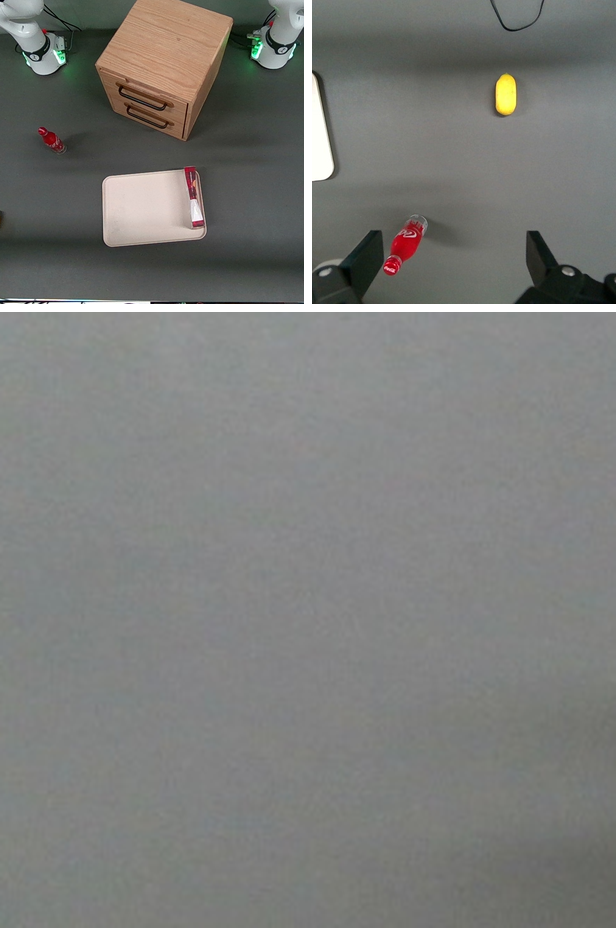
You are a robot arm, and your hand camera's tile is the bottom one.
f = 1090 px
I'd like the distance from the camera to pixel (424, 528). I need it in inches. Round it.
21in.

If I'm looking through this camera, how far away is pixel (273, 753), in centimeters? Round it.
57cm.

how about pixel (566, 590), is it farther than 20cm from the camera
Yes.

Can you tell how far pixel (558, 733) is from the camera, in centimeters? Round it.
54cm.

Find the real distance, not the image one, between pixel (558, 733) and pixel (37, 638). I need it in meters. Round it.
0.27m.

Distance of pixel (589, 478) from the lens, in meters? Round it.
0.52m.

